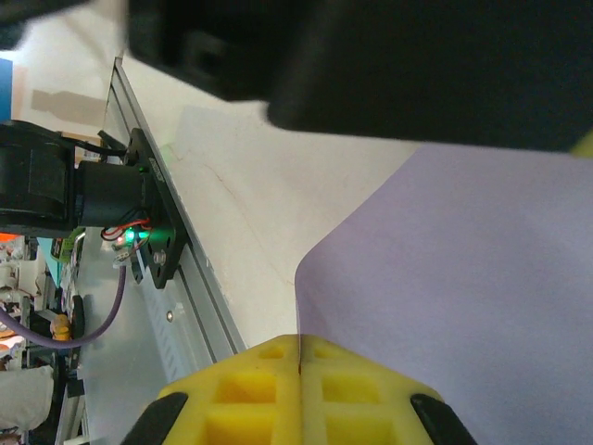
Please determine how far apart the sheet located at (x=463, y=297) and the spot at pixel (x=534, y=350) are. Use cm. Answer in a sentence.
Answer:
The Euclidean distance from the sheet located at (x=463, y=297) to the spot at pixel (x=534, y=350) measures 2.3 cm.
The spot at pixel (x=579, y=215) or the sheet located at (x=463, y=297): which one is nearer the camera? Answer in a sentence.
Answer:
Of the sheet located at (x=463, y=297) and the spot at pixel (x=579, y=215), the one nearer the lens is the spot at pixel (x=579, y=215).
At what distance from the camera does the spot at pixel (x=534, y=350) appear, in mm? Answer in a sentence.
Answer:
Looking through the camera, the spot at pixel (x=534, y=350) is about 99 mm away.
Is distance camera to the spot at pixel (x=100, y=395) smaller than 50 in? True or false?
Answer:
true
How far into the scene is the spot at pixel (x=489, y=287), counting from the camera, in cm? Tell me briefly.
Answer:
The depth of the spot at pixel (x=489, y=287) is 10.9 cm.
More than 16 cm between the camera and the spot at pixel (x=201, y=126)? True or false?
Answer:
true
